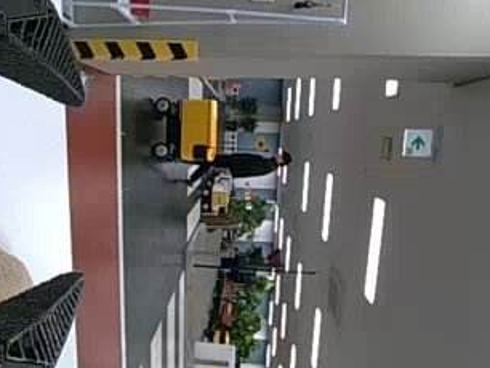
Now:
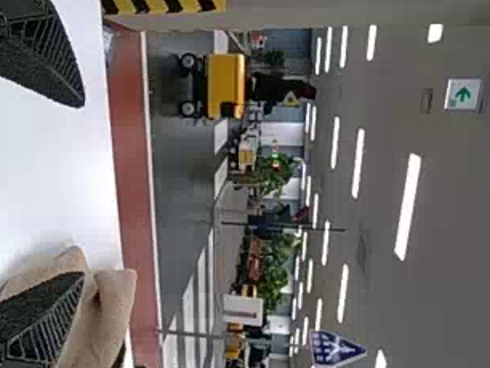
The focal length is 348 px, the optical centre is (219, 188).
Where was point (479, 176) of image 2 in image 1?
[438, 220]
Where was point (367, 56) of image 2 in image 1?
[333, 106]
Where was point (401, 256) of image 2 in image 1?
[370, 299]
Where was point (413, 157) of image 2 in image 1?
[378, 201]
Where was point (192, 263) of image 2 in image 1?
[162, 308]
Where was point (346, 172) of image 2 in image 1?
[317, 214]
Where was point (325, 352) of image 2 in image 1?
out of view
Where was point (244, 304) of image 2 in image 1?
[216, 352]
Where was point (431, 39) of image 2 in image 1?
[388, 93]
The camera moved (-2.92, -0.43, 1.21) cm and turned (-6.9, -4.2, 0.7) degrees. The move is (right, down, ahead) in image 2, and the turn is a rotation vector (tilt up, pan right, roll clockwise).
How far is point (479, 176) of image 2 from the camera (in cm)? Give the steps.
In image 1: (438, 220)
Lens distortion: small
Without the rotation = (438, 220) rotated by (6.9, 4.2, -0.7) degrees = (475, 176)
Shift in x = 475 - 479 = -4 px, too small to triangulate
Estimated depth ~ 267.3 cm
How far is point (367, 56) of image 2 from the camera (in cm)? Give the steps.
In image 1: (333, 106)
Lens distortion: small
Without the rotation = (333, 106) rotated by (6.9, 4.2, -0.7) degrees = (366, 56)
Shift in x = 366 - 367 = -1 px, too small to triangulate
Estimated depth ~ 608.3 cm
